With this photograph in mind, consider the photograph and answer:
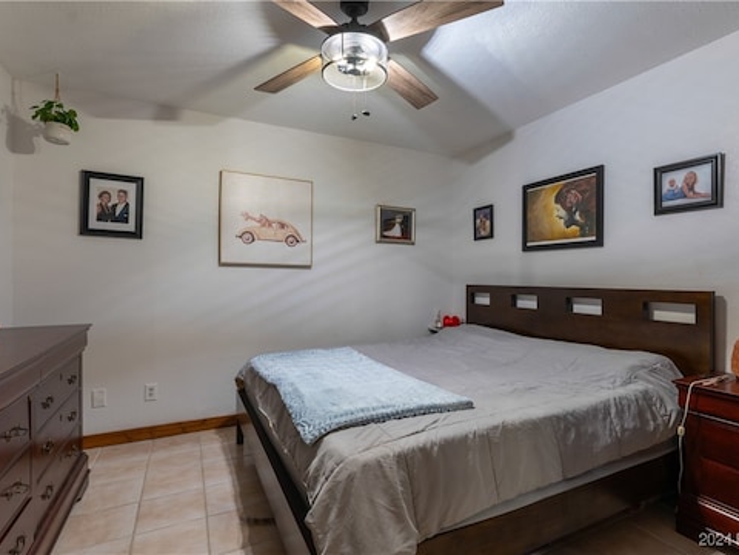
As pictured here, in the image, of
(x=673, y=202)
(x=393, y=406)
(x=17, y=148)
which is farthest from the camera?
(x=17, y=148)

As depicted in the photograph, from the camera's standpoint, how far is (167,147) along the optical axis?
2.99 metres

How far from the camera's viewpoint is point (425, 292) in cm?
392

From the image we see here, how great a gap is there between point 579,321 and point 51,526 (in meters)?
3.04

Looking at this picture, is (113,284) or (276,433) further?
(113,284)

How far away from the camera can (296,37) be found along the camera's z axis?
2.09 metres

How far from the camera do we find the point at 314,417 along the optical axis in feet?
4.73

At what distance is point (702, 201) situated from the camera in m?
2.04

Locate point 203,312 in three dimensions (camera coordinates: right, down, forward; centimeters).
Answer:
(-129, 28, 310)

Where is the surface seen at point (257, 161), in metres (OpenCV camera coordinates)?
(-0.92, -0.97, 3.25)

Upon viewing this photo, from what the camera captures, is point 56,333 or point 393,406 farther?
point 56,333

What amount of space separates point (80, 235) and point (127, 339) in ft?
2.61

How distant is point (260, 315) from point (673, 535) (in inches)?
116

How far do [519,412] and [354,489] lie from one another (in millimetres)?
728

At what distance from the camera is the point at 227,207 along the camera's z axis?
3.14 m

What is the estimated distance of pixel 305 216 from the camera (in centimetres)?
340

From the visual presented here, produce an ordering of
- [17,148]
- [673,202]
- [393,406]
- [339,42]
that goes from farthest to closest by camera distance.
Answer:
[17,148] → [673,202] → [339,42] → [393,406]

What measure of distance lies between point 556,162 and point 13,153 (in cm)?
378

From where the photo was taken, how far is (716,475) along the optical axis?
1.60 meters

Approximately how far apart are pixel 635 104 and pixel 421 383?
2258 mm

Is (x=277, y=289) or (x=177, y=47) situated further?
(x=277, y=289)

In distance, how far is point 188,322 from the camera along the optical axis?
10.0 feet

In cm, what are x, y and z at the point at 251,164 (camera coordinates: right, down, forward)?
(-96, -93, 323)
